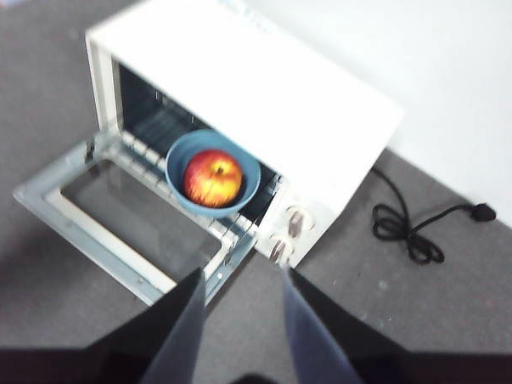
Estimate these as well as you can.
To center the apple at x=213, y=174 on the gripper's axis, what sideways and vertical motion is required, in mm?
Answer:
left: 40 / down: 61
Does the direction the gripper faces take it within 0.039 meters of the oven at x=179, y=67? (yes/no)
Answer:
no
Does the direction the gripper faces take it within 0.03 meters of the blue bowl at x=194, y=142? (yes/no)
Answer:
no
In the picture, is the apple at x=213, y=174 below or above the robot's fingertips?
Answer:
above
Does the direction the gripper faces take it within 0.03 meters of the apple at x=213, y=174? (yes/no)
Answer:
no
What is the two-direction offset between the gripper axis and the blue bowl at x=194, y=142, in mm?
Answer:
left: 67 / down: 33
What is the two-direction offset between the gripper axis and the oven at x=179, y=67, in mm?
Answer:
left: 78 / up: 58
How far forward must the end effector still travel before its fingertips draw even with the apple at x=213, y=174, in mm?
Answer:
323
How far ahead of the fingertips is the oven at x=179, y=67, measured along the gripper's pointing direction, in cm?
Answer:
35.8
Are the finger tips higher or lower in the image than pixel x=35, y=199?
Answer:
lower
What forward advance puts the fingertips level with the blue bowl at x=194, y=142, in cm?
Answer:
37.1
